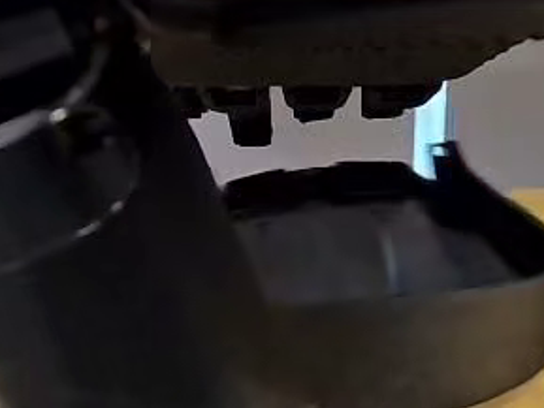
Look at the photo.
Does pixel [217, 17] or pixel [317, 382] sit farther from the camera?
Pixel [317, 382], I'd say.

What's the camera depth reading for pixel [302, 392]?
7.4 cm or so.

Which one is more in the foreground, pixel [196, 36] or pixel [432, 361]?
Pixel [196, 36] is closest.

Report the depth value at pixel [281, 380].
Depth: 6.9 cm.

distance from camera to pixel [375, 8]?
It's 6.2 cm away.

